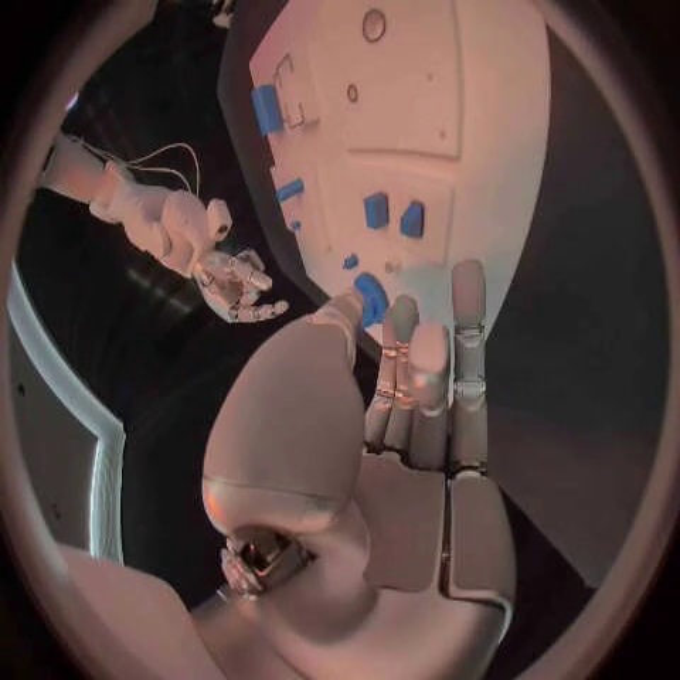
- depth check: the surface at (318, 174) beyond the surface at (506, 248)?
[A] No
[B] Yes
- [B] Yes
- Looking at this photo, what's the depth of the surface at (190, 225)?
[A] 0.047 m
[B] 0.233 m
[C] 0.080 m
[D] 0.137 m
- [B] 0.233 m
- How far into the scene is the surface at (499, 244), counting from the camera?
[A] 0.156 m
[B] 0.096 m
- [B] 0.096 m
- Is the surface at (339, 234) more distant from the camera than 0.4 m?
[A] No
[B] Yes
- [A] No
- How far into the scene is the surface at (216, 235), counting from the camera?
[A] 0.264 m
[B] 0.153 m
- [A] 0.264 m
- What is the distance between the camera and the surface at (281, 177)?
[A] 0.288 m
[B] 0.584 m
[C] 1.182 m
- [A] 0.288 m
